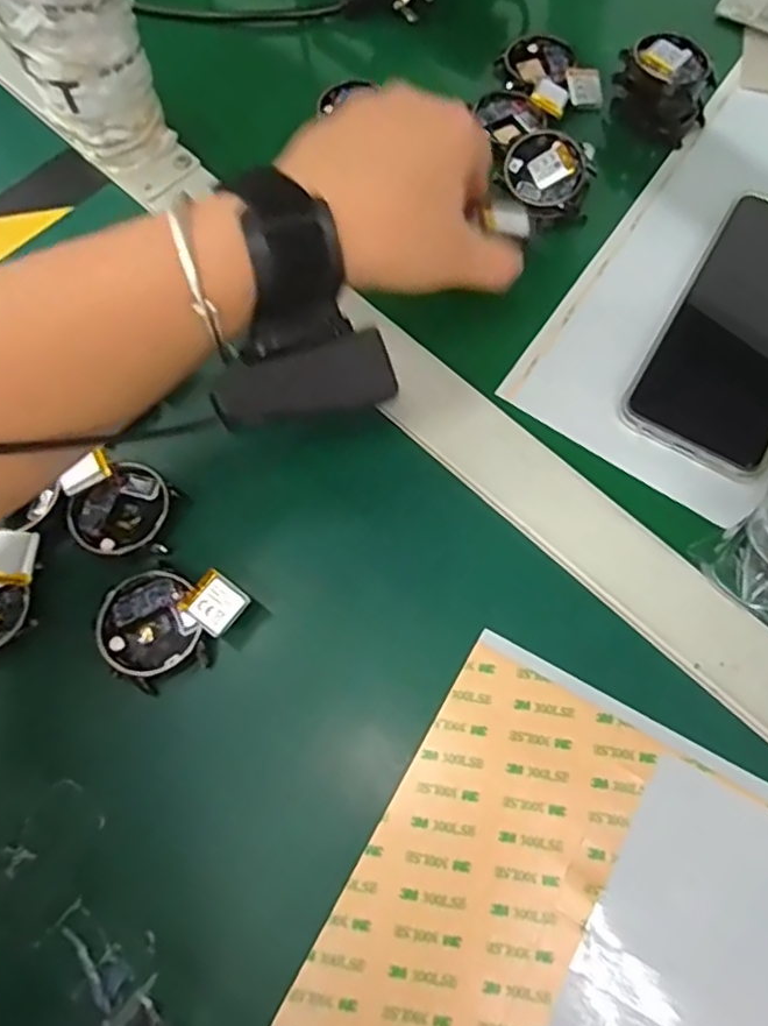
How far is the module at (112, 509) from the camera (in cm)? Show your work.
Edge pixels: (66, 508), (170, 508)
Actual size ≈ 4.8 cm
Size in pixels = 170 - 66 = 104 px
Focal length ≈ 690 px
Depth = focal length × actual size / size in pixels = 690 × 4.8 / 104 = 31.8 cm
